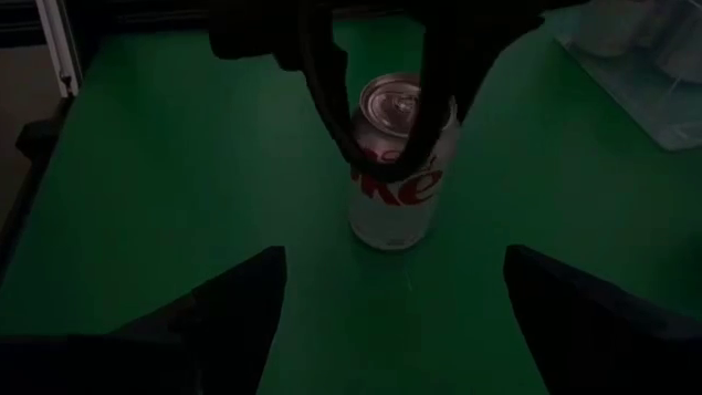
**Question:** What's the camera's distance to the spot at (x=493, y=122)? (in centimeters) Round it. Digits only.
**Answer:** 37

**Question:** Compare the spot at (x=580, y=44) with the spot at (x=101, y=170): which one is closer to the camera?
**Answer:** spot at (x=101, y=170)

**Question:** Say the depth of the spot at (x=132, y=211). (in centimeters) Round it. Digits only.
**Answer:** 30

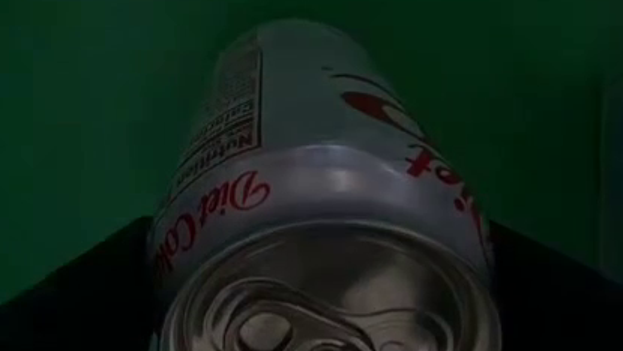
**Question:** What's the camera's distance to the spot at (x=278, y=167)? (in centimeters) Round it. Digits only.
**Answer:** 7

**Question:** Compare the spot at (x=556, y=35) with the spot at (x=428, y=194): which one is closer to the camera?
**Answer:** spot at (x=428, y=194)

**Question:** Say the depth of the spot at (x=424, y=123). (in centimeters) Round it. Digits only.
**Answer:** 20

